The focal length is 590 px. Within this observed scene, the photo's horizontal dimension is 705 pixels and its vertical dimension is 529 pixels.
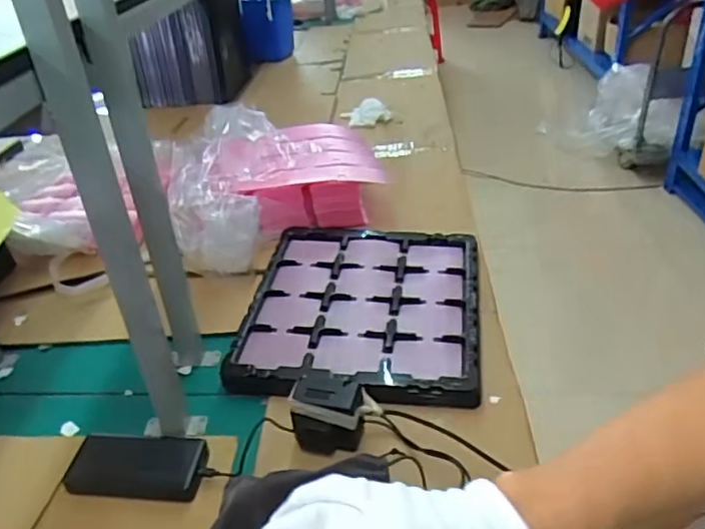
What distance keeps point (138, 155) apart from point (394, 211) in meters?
0.547

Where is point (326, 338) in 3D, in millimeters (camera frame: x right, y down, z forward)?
(-35, 101, 816)

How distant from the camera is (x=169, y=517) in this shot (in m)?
0.639

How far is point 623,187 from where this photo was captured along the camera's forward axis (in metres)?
2.479

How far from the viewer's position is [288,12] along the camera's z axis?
2.309 metres

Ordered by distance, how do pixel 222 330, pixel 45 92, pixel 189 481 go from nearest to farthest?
pixel 45 92
pixel 189 481
pixel 222 330

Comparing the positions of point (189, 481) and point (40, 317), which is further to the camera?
point (40, 317)

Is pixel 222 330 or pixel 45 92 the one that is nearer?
pixel 45 92

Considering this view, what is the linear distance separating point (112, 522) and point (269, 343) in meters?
0.292

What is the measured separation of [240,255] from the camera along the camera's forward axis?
986mm

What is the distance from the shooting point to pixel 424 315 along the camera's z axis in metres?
0.850

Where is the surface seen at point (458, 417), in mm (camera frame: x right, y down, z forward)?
(127, 184, 724)

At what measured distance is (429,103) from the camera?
5.083ft

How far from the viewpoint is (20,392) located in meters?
0.808

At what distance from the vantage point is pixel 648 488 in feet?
1.144

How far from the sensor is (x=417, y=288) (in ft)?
2.951

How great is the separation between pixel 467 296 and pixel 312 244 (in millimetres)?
279

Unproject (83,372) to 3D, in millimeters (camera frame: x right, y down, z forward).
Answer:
(-388, 155, 832)

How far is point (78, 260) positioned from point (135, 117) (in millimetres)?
490

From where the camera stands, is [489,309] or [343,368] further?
[489,309]

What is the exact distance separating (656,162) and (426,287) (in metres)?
1.996

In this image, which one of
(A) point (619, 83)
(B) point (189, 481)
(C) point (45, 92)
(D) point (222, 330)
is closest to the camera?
(C) point (45, 92)

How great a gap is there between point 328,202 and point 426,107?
59.3 centimetres
